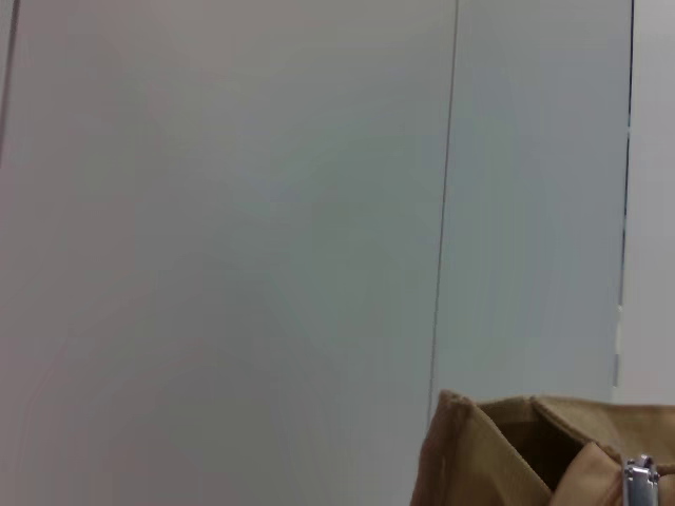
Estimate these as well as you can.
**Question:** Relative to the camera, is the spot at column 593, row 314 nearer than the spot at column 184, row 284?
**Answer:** Nope.

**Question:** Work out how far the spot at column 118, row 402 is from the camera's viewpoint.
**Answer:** 15.4 inches.

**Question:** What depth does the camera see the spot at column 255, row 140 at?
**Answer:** 17.8 inches.

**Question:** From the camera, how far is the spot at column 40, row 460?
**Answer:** 14.3 inches.

